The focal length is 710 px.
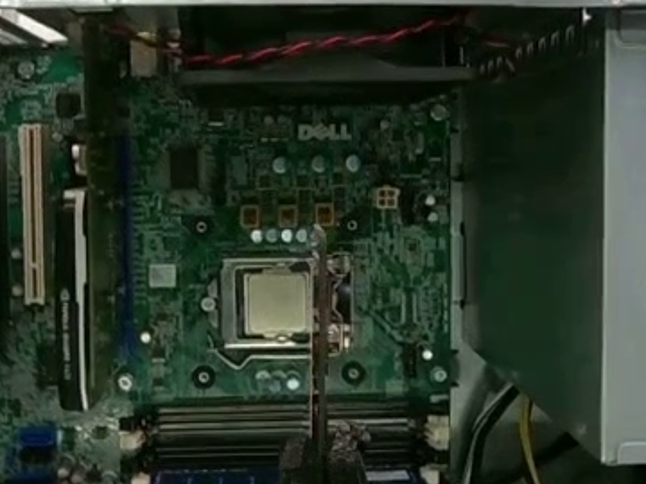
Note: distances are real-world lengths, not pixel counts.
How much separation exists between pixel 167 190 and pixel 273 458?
0.469 ft

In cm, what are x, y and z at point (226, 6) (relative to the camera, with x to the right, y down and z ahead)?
(-2.8, -6.8, 19.9)

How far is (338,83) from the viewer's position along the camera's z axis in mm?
216

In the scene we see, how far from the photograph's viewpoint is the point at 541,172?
269mm

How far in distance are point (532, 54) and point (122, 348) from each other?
8.77 inches

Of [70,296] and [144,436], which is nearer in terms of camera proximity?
[70,296]

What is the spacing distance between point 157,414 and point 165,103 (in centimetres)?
15.4

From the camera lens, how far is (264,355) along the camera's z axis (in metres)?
0.36

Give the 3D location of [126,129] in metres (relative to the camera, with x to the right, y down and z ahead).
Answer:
(-0.096, -0.055, 0.339)

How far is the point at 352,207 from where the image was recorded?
0.36 m

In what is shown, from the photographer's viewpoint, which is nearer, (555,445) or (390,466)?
(390,466)

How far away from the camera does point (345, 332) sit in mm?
361

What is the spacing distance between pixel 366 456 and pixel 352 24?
23.5cm

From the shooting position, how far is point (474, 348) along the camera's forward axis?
362 mm

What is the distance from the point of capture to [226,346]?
0.35 m

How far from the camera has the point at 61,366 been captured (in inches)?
11.08
